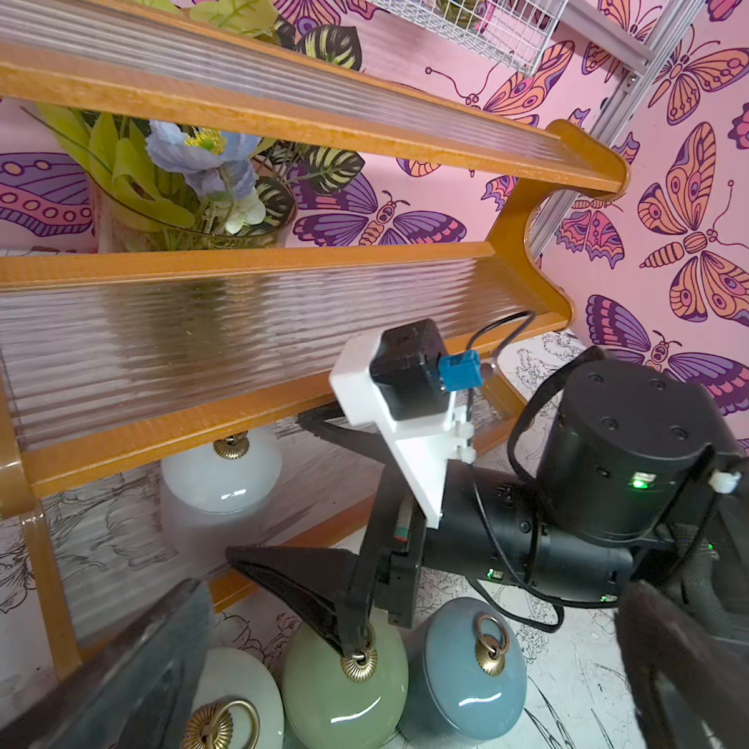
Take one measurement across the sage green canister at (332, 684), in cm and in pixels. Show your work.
Physical span ≈ 7.3 cm
Edge pixels: (281, 684), (409, 684)
Span in pixels = 409 - 281 = 128 px
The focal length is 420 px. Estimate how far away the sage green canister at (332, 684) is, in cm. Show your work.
Depth = focal length * physical span / span in pixels = 420 * 7.3 / 128 = 24.0 cm
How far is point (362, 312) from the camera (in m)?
0.34
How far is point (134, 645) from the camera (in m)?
0.07
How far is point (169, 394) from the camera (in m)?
0.23
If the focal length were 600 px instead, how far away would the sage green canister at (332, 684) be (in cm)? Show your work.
Depth = focal length * physical span / span in pixels = 600 * 7.3 / 128 = 34.2 cm
